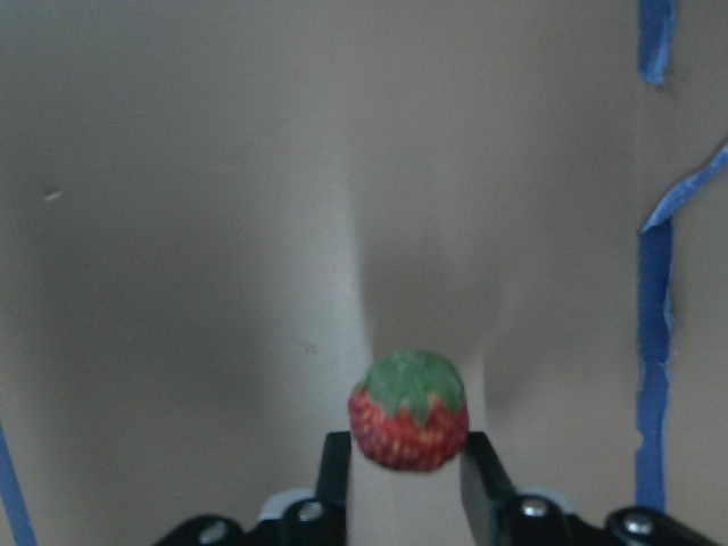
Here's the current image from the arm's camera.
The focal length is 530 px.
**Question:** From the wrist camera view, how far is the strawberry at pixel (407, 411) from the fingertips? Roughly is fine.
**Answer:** 0.03 meters

